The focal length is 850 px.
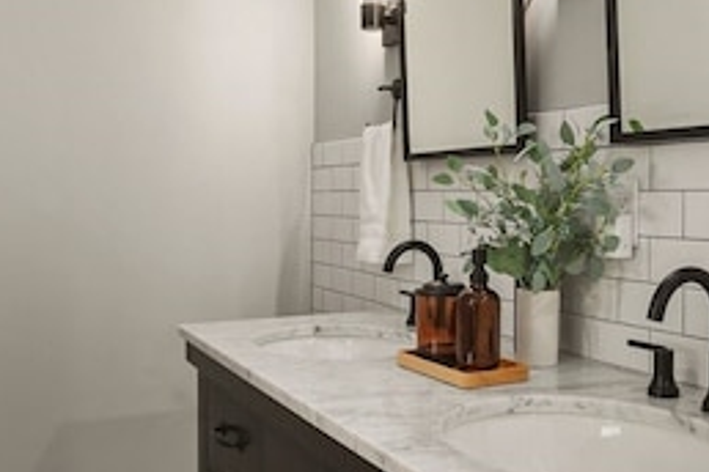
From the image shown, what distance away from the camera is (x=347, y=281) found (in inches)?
103

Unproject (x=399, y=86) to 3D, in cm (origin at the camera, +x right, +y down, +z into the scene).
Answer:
(13, -41, 228)

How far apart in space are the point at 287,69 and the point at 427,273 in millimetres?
1009

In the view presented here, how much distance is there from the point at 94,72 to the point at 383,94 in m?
0.88

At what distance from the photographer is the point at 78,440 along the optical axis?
2.69 m

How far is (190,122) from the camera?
9.03ft

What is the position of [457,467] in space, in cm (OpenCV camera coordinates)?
(13, 28, 102)

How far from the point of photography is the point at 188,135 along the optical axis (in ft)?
9.02

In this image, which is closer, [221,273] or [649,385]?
[649,385]

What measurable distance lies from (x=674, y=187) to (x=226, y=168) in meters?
1.70

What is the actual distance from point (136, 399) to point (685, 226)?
1.90m

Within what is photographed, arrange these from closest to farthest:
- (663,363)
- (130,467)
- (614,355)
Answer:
(663,363) < (614,355) < (130,467)

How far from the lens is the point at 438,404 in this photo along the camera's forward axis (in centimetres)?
133

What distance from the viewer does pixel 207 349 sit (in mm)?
1891

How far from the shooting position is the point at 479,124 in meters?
1.94

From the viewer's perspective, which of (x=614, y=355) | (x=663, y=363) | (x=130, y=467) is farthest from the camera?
(x=130, y=467)

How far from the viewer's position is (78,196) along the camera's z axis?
264 cm

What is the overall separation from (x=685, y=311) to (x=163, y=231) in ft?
5.82

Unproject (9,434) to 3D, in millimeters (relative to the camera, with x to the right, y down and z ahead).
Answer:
(-962, 563, 2608)

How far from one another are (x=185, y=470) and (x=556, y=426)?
177 centimetres

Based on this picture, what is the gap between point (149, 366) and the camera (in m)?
2.75

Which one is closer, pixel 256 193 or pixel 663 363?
pixel 663 363
